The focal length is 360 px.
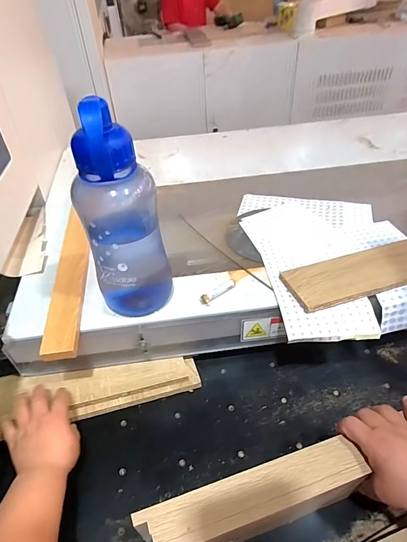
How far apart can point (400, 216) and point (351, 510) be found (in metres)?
0.536

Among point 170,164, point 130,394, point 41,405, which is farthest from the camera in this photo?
point 170,164

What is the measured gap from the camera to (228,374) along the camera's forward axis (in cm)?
56.3

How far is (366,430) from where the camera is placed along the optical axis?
1.181 ft

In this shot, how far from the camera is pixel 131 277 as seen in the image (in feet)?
1.593

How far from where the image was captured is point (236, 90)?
2.128 m

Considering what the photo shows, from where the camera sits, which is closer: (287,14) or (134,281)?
(134,281)

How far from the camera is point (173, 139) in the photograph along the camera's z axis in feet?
3.569

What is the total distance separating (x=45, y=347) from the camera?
0.470 m

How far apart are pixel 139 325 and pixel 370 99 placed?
219.6 centimetres

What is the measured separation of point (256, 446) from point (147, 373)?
0.660 feet

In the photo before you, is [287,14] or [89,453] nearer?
[89,453]

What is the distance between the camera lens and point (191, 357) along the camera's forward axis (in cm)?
58.1

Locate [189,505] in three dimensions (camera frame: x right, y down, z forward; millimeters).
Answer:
(-15, 240, 322)

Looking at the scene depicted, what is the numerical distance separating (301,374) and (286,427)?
0.104m

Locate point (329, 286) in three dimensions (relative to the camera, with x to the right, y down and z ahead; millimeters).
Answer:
(191, 30, 547)

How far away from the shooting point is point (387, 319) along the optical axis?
0.540 meters

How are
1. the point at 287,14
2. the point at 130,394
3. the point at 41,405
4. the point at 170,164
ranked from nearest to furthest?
the point at 41,405 < the point at 130,394 < the point at 170,164 < the point at 287,14

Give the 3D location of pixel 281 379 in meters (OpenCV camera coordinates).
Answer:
(0.126, 0.179, 0.551)

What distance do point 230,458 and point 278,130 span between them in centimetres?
86.6

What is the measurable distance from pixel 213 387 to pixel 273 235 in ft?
0.994

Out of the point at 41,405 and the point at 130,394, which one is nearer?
the point at 41,405

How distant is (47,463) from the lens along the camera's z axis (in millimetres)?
373
